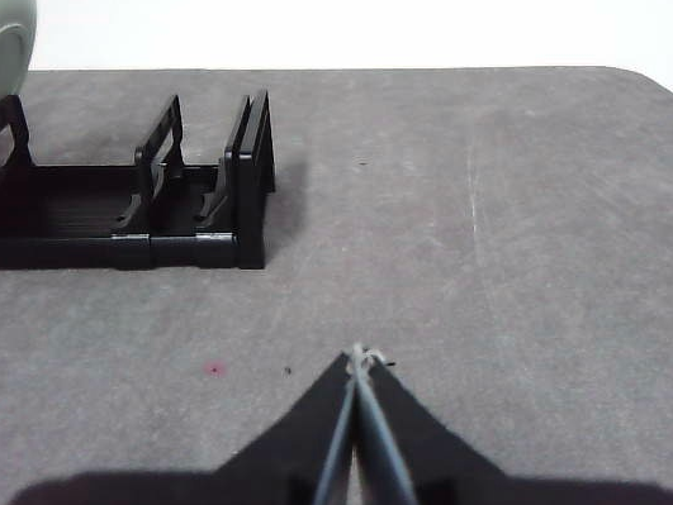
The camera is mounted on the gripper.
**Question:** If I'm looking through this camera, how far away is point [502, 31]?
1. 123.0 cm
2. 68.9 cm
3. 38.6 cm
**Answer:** 2.

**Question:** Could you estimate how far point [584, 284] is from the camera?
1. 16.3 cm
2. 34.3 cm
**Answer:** 2.

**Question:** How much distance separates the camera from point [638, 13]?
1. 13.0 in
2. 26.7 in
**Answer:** 2.

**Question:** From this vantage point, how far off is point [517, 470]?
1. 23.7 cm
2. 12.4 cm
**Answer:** 1.

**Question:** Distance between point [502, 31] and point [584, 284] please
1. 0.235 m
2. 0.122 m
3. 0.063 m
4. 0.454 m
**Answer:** 4.

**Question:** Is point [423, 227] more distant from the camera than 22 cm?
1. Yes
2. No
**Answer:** 1.

